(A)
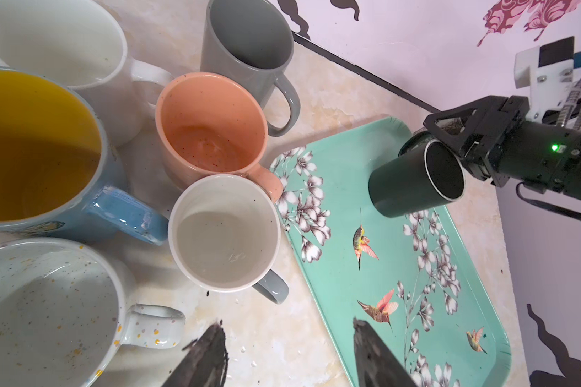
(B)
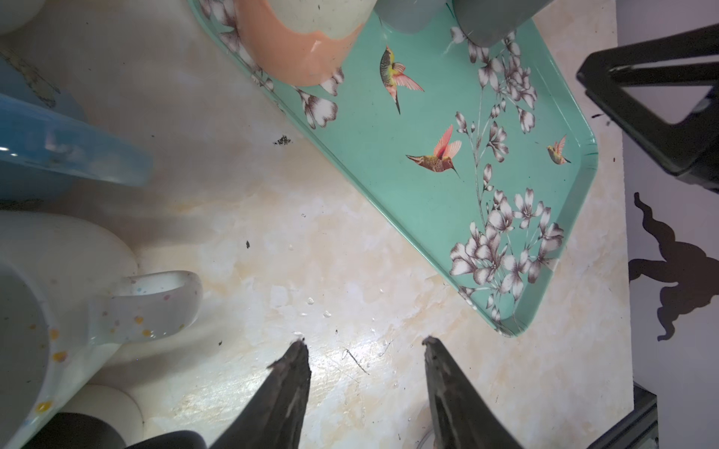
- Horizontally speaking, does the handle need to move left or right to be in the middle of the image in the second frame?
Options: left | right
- right
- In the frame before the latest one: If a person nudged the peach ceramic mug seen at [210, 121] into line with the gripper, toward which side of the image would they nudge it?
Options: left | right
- right
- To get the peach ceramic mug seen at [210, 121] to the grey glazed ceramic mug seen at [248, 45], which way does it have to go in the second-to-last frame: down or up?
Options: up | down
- up
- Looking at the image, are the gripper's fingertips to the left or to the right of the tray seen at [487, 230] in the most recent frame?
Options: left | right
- left
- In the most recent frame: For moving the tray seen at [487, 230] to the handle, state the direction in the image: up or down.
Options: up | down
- down
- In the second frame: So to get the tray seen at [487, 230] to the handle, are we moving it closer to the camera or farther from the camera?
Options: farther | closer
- closer
